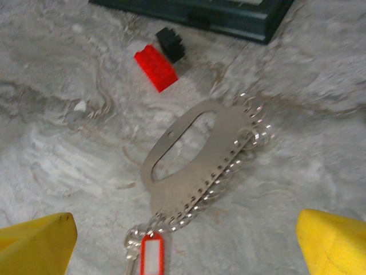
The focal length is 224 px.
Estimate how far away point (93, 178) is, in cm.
26.6
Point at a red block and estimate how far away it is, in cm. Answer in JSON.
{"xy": [155, 67], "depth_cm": 28.1}
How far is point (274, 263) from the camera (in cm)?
18.5
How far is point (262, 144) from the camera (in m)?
0.226
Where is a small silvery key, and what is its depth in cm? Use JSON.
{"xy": [131, 251], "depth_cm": 22.0}
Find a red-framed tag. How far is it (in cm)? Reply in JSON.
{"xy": [151, 258], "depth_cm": 21.2}
